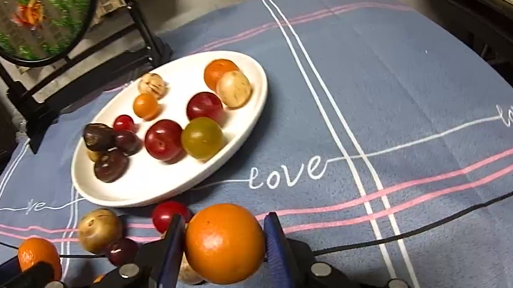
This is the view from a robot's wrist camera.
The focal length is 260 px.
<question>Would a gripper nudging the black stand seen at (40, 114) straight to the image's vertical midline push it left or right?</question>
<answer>right</answer>
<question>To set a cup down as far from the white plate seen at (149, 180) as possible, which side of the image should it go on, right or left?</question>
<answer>right</answer>
